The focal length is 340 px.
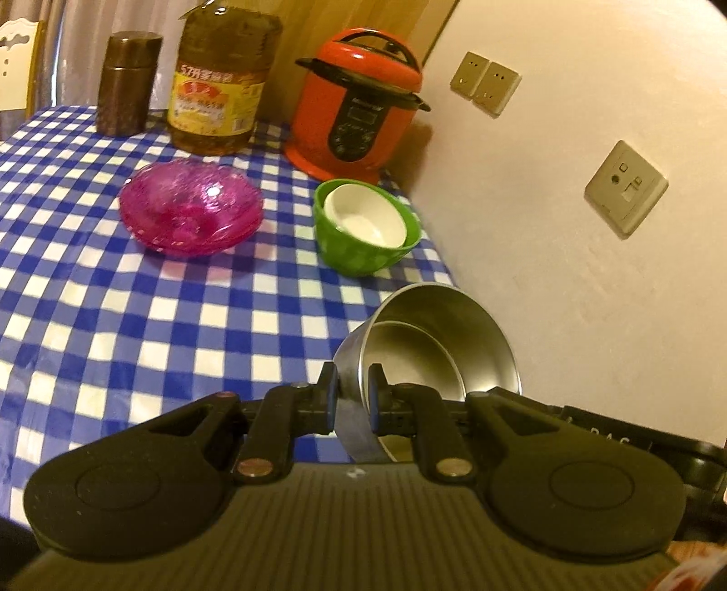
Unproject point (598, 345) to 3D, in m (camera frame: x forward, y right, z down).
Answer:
(0.312, 0.280, 0.067)

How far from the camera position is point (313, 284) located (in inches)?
16.24

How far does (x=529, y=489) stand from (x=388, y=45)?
70.2 cm

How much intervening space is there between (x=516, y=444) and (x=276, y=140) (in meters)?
0.715

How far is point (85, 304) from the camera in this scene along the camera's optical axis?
0.264 m

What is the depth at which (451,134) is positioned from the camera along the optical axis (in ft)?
1.884

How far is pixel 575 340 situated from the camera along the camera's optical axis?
1.124 feet

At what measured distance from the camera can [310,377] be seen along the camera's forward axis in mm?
322

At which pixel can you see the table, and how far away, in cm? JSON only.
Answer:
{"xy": [136, 328], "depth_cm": 27.7}

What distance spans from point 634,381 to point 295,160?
0.631 metres

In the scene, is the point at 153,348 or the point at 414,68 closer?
the point at 153,348

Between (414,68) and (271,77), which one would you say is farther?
(271,77)

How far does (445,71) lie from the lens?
1.924 feet

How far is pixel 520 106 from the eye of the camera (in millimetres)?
427

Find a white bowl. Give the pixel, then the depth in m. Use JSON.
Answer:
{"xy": [366, 214], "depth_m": 0.479}

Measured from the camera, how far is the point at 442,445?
0.226 ft

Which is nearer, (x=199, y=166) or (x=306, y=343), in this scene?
(x=306, y=343)

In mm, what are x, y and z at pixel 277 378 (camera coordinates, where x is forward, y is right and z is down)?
(307, -73, 86)

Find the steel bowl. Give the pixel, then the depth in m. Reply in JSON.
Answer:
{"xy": [436, 337], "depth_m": 0.210}

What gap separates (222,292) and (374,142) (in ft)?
1.191
